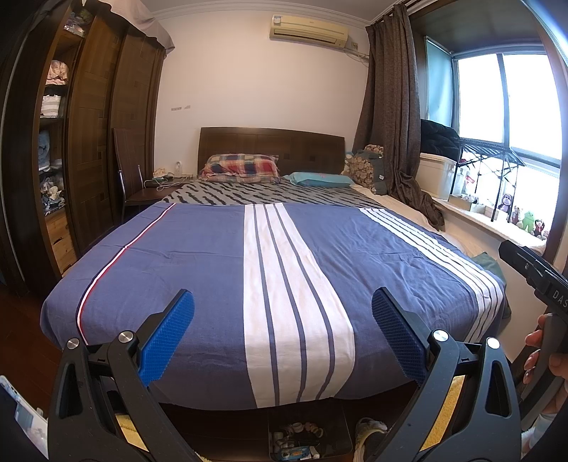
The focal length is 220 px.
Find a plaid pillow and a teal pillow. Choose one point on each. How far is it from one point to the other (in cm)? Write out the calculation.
Plaid pillow: pixel (222, 167), depth ≈ 170.5 cm
Teal pillow: pixel (302, 178), depth ≈ 179.2 cm
Offset across the image ≈ 67.2 cm
Depth offset = 179.2 - 170.5 = 8.7 cm
Distance = sqrt(offset across the image^2 + depth offset^2) = sqrt(67.2^2 + 8.7^2) = 67.8 cm
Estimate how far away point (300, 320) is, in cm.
38.1
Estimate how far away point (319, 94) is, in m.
1.962
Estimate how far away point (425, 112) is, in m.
1.508
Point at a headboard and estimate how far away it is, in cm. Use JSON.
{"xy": [302, 151], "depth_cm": 210.1}
